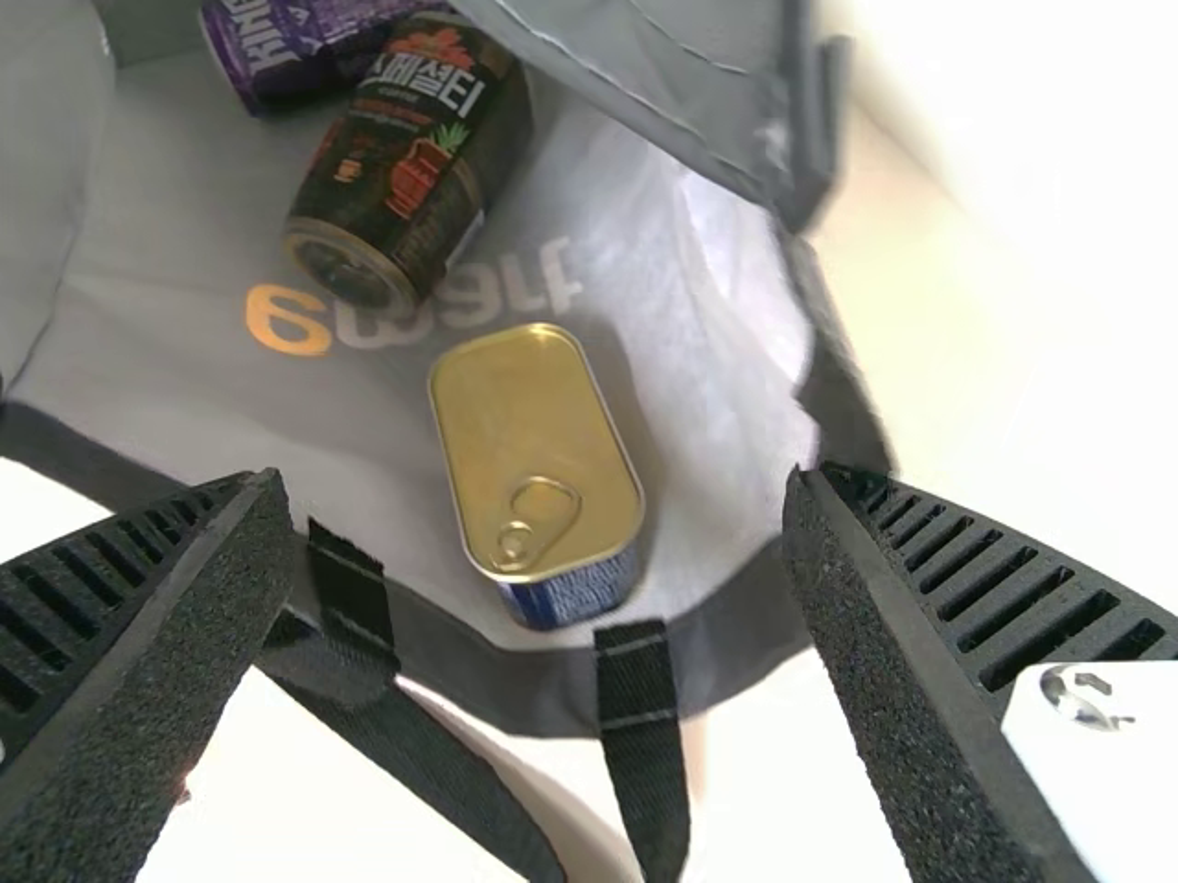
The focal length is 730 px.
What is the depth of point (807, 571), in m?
0.11
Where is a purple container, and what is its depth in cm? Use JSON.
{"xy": [304, 37], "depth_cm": 35.1}
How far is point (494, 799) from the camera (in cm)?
23.8
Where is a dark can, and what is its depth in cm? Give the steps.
Pixel: (409, 166)
Endpoints: (340, 119), (483, 212)
Size in pixels = sqrt((483 - 340)^2 + (212 - 119)^2) = 171 px
True size ≈ 6.8 cm
Depth = focal length * true size / size in pixels = 730 * 6.8 / 171 = 29.0 cm
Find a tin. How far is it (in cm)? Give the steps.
Pixel: (525, 414)
Endpoints: (491, 333), (587, 621)
Size in pixels = sqrt((587 - 491)^2 + (621 - 333)^2) = 304 px
True size ≈ 10.7 cm
Depth = focal length * true size / size in pixels = 730 * 10.7 / 304 = 25.7 cm
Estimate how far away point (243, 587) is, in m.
0.10
